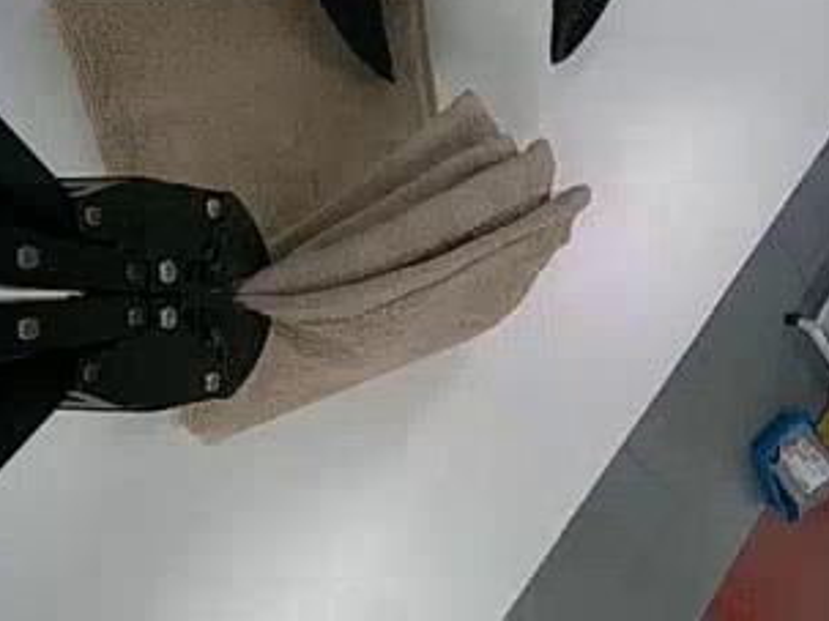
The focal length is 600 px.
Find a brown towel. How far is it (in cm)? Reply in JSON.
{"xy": [239, 105], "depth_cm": 30.4}
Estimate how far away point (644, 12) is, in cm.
42.8
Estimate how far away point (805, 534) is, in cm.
210.5
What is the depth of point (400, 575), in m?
0.390
